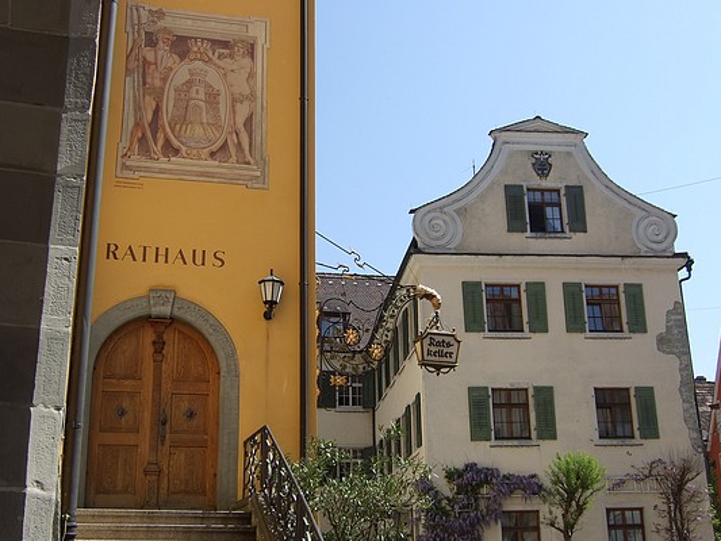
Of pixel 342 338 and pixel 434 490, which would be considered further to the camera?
pixel 434 490

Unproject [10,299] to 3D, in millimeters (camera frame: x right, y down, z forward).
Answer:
(-1354, 112, 3853)

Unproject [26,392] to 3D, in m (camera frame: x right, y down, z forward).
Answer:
(-1.26, 0.46, 3.77)

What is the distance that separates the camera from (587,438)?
25074 mm

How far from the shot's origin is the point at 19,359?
12.5ft

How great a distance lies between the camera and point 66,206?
4049 millimetres

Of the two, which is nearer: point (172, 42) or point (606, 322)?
point (172, 42)

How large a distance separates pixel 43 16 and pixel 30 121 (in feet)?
1.61

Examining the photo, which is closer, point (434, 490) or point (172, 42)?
point (172, 42)

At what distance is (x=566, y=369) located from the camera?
25.5m

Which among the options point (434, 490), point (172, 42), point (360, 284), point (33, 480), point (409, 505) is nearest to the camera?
point (33, 480)

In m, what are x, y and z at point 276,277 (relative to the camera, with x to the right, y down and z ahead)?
(-1.01, 0.09, 11.96)

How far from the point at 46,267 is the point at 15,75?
828 mm

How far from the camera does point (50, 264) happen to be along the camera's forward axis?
13.0 ft

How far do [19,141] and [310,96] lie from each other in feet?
30.0

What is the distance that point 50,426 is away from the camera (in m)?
3.79

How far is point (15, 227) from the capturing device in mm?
3939

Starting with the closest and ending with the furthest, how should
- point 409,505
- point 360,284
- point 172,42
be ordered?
point 409,505, point 172,42, point 360,284

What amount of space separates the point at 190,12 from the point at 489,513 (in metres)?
15.2

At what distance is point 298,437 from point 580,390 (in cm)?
1527

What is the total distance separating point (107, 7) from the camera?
24.3ft

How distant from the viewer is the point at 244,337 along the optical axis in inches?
467

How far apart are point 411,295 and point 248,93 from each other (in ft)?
11.0
